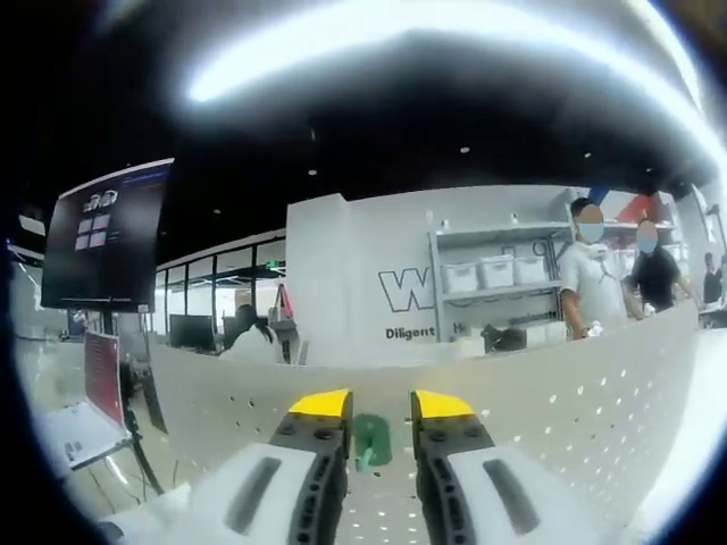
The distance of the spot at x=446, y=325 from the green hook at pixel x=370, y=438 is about 2.42 m.
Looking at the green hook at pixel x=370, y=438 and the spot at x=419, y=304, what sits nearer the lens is the green hook at pixel x=370, y=438.
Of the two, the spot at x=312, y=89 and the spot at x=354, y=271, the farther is the spot at x=354, y=271.
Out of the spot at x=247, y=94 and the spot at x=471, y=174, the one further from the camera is the spot at x=471, y=174.
